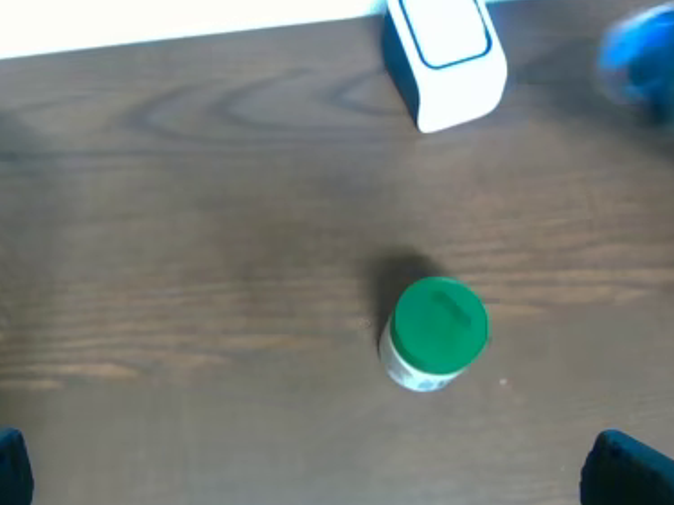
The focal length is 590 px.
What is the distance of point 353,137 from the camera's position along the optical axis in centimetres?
57.1

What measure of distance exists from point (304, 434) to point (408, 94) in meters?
0.33

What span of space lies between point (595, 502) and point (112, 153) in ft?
1.77

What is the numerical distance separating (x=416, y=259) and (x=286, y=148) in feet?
0.54

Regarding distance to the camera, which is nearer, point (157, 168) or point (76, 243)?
point (76, 243)

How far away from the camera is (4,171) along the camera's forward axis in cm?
53.5

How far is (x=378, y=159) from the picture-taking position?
563 mm

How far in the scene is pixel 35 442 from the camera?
439 millimetres

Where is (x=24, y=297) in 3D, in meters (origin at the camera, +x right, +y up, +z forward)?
(-0.270, -0.039, 0.486)

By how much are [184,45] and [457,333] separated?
41.6 cm

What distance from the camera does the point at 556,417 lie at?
0.47 meters

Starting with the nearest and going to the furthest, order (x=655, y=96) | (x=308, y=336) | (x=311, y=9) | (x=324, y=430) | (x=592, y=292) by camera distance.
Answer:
(x=655, y=96)
(x=324, y=430)
(x=308, y=336)
(x=592, y=292)
(x=311, y=9)

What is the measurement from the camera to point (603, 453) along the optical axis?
9.4cm

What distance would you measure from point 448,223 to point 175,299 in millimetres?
252

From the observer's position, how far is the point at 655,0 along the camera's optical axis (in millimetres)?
669

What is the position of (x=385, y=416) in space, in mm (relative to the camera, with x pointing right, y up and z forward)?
(38, -130, 465)

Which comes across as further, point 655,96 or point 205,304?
point 205,304

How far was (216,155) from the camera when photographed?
0.56m

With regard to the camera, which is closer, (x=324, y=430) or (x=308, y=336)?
(x=324, y=430)

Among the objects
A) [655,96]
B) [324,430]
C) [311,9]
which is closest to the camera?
[655,96]

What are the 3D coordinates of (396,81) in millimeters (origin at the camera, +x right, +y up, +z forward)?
(58, 171, 589)

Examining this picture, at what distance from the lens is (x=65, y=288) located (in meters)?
0.49

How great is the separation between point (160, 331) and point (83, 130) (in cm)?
22.5
